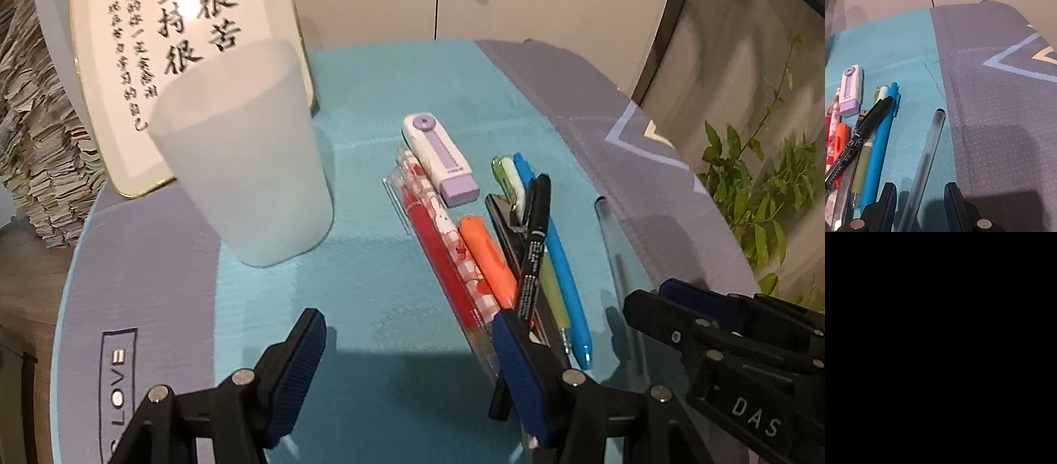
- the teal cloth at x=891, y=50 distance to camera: 26 centimeters
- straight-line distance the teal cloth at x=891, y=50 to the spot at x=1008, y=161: 21 centimeters
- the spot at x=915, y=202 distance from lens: 13 centimeters
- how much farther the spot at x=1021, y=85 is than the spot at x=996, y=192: 6 centimeters
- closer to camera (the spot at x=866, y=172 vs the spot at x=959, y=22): The spot at x=866, y=172
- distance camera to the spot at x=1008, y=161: 14 centimeters
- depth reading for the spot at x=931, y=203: 13 centimeters
